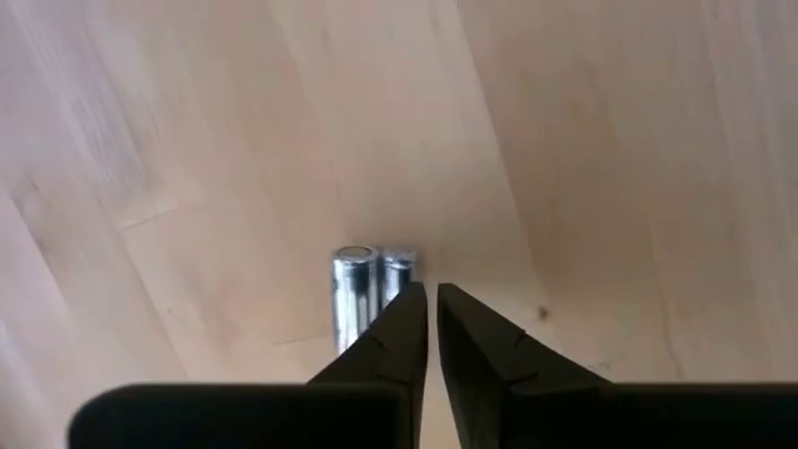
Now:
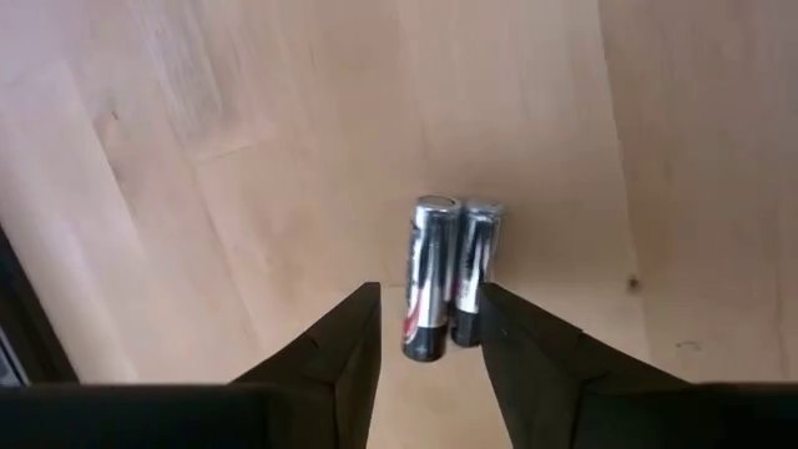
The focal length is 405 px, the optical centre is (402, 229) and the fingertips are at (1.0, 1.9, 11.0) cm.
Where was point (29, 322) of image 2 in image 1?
out of view
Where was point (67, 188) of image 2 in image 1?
out of view
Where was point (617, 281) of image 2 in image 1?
[530, 311]
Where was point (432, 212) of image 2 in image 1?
[349, 264]
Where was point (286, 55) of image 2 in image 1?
[202, 121]
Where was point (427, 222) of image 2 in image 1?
[345, 274]
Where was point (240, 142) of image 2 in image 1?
[164, 206]
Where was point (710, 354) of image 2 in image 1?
[618, 371]
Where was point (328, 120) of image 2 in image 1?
[247, 181]
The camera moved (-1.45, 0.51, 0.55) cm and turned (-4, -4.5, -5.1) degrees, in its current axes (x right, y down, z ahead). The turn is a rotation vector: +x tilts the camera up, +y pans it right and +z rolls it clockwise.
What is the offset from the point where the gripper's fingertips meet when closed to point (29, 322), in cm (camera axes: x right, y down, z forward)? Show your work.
Same point in image 1: out of view, so can't triangulate
Estimated depth ≈ 23.1 cm
Right of the camera ≈ -21.6 cm
Down from the camera ≈ 5.4 cm
From the fingertips = (right, down, depth) − fingertips = (-21.6, 5.4, 23.1) − (1.0, 1.9, 11.0) = (-22.6, 3.5, 12.1) cm
Would the fingertips close on that exact spot? no
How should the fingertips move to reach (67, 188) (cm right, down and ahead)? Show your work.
Same point in image 1: out of view, so can't triangulate
Estimated depth ≈ 19.3 cm
Right of the camera ≈ -16.2 cm
Down from the camera ≈ -1.9 cm
From the fingertips = (right, down, depth) − fingertips = (-16.2, -1.9, 19.3) − (1.0, 1.9, 11.0) = (-17.2, -3.8, 8.3) cm
Would the fingertips close on that exact spot? no
